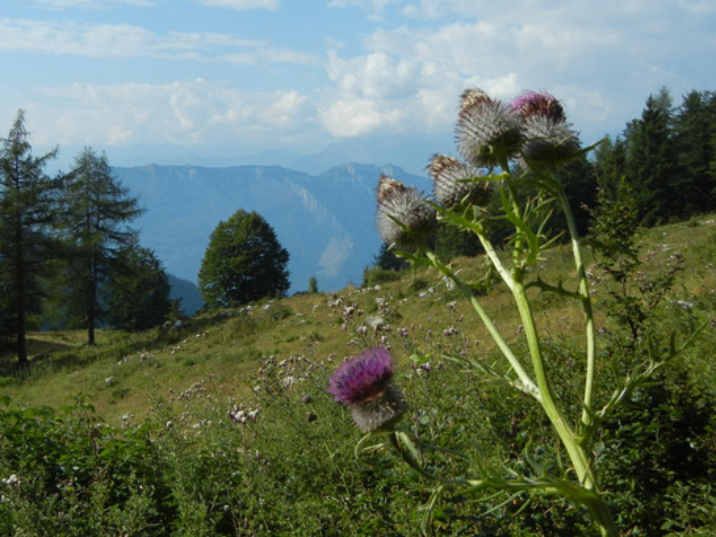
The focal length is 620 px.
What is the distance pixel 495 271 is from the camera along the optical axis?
5.65ft

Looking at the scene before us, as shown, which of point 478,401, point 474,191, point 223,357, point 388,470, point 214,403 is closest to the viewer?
point 474,191

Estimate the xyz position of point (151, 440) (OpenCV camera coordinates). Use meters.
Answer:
(-1.87, 1.56, 5.53)

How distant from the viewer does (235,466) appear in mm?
4747

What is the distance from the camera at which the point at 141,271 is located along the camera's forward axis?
44.1m

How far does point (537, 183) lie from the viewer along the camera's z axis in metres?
1.68

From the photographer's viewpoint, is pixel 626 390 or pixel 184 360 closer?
pixel 626 390

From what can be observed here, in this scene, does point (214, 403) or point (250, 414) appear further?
point (214, 403)

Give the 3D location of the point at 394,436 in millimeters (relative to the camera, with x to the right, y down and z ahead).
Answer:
(91, 429, 1612)

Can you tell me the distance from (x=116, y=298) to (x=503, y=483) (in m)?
49.8

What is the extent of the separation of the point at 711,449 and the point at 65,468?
14.4ft

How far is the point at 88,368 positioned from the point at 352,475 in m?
21.5

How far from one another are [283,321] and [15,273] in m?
13.5

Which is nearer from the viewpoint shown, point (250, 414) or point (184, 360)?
point (250, 414)

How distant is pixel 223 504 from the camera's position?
4121 millimetres

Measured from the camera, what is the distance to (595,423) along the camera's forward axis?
124 centimetres

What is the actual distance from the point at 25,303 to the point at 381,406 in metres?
29.6

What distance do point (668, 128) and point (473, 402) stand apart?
5869cm

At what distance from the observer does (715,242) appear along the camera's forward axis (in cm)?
1831

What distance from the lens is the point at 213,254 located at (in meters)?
49.2

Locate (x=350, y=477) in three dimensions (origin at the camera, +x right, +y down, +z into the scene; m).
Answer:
(-0.06, 1.26, 3.81)

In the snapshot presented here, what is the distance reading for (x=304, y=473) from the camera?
163 inches

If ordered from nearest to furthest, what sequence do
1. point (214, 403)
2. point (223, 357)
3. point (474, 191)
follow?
point (474, 191) < point (214, 403) < point (223, 357)
